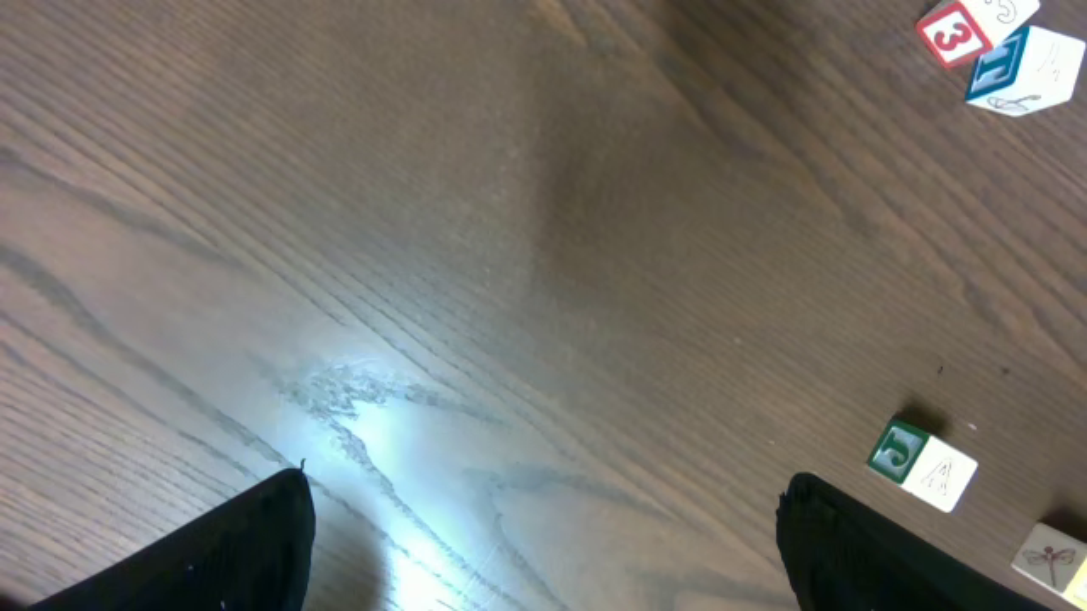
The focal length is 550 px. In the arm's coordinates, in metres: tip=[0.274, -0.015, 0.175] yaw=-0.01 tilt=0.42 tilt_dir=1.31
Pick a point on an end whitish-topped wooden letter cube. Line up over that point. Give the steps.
End whitish-topped wooden letter cube: pixel (963, 26)
Going straight down, the gripper lands at: (507, 353)
Offset right in the picture ≈ 0.217 m
Offset up in the picture ≈ 0.161 m
Picture right, in the arm's axes = (cos(yaw), sin(yaw)) = (cos(-0.01), sin(-0.01)) = (1.000, -0.010)
Picture up, in the arm's axes = (-sin(yaw), cos(yaw)) = (0.010, 1.000)
Move = offset right · picture right + offset up · picture up = 0.217 · (1.000, -0.010) + 0.161 · (0.010, 1.000) = (0.219, 0.159) m
New position = tip + move = (0.274, -0.015) + (0.219, 0.159) = (0.493, 0.144) m
Distance to move = √(0.219² + 0.159²) = 0.271 m
Lined up already (within 0.02 m)? 0.271 ≥ 0.02, so no
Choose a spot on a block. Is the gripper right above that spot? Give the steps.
Block: pixel (929, 469)
Going straight down, the gripper lands at: (507, 353)
Offset right in the picture ≈ 0.207 m
Offset up in the picture ≈ -0.054 m
Picture right, in the arm's axes = (cos(yaw), sin(yaw)) = (cos(-0.01), sin(-0.01)) = (1.000, -0.010)
Picture up, in the arm's axes = (-sin(yaw), cos(yaw)) = (0.010, 1.000)
Move = offset right · picture right + offset up · picture up = 0.207 · (1.000, -0.010) + (-0.054) · (0.010, 1.000) = (0.206, -0.056) m
New position = tip + move = (0.274, -0.015) + (0.206, -0.056) = (0.480, -0.071) m
Distance to move = √(0.206² + (-0.056)²) = 0.213 m
Lined up (within 0.02 m)? 0.213 ≥ 0.02, so no
